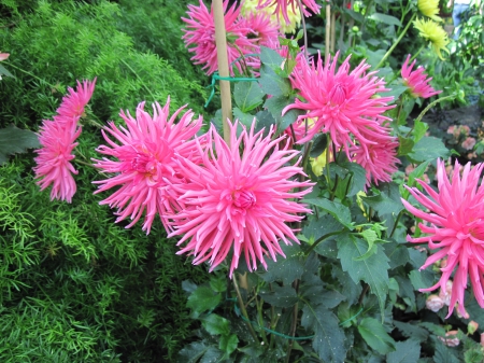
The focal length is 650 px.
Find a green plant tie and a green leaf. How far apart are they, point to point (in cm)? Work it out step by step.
Green plant tie: pixel (224, 79), depth ≈ 73.1 cm
Green leaf: pixel (366, 266), depth ≈ 74.4 cm
Offset across the image ≈ 26.7 cm
Depth offset = 74.4 - 73.1 = 1.3 cm
Distance = √(offset across the image² + depth offset²) = √(26.7² + 1.3²) = 26.7 cm
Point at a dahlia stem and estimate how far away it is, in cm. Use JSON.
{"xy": [244, 310], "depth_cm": 90.9}
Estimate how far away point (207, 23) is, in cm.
86.7
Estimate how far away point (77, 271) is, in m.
0.943
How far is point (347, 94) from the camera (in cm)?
71.1
